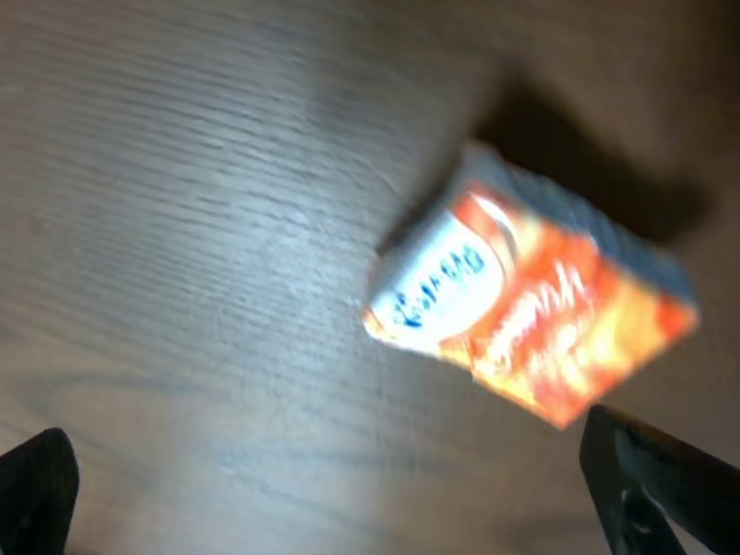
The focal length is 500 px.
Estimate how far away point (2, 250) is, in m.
0.194
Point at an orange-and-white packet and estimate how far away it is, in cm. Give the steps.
Location: (523, 292)
Edge pixels: (488, 385), (586, 202)
Span in pixels = √((586 − 488)² + (385 − 202)²) = 208 px
True span ≈ 5.6 cm
Distance = focal length × true span / span in pixels = 500 × 5.6 / 208 = 13.5 cm
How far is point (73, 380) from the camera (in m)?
0.227
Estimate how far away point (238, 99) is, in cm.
14.3
